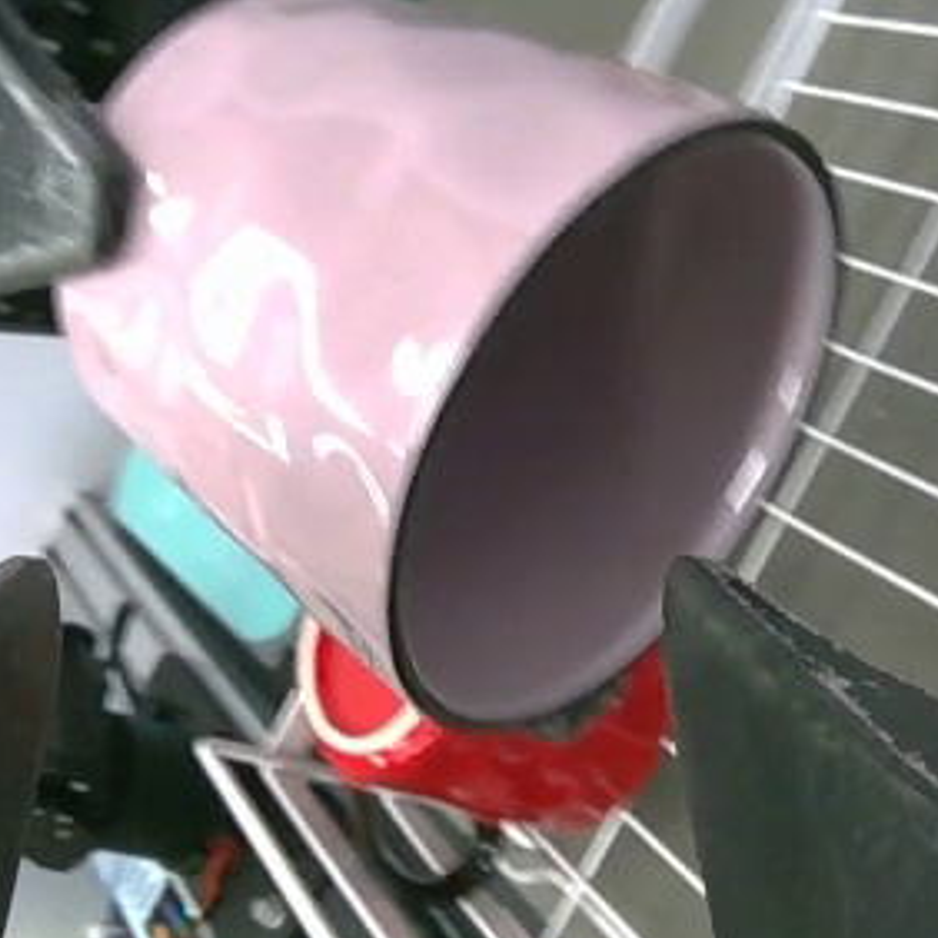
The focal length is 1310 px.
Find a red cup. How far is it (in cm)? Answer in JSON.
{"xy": [374, 736], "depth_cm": 36.7}
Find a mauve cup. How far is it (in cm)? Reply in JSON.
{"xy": [464, 304], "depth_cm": 13.8}
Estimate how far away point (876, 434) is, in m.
0.43
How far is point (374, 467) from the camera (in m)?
0.15
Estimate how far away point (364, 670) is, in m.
0.39
